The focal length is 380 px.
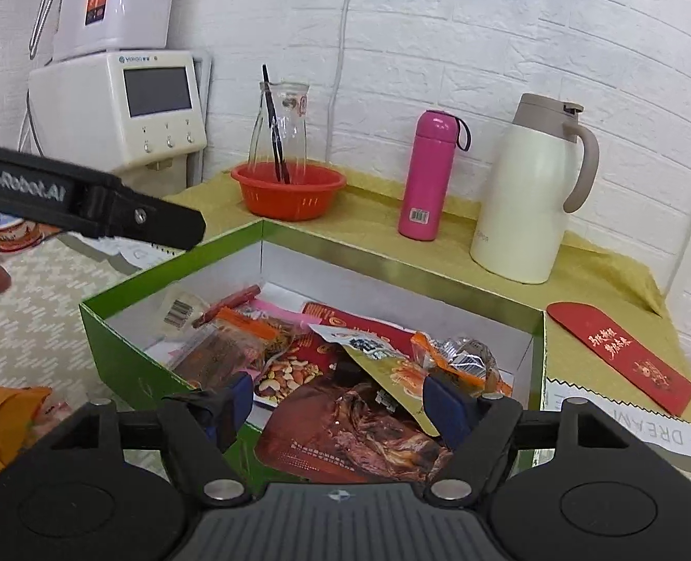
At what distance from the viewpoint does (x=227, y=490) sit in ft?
0.179

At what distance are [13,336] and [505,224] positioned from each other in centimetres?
59.4

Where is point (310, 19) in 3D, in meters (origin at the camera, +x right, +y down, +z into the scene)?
(-0.062, -0.475, 0.587)

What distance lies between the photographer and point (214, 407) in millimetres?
92

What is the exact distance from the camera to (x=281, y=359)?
276 mm

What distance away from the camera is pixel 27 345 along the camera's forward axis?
0.252 metres

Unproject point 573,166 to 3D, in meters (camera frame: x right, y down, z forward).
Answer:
(0.308, -0.153, 0.439)

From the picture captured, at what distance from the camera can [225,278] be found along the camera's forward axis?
1.159ft

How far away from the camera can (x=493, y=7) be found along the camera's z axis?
46.8 cm

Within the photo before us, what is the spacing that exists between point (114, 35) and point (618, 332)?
36.96 inches

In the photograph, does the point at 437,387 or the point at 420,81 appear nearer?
the point at 437,387

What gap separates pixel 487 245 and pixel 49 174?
526 mm

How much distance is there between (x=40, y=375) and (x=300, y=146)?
48.9 centimetres

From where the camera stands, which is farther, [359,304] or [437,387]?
[359,304]

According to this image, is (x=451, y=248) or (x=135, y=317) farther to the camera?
(x=451, y=248)

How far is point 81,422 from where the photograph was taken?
7.0cm

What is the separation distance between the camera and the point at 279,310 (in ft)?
1.067
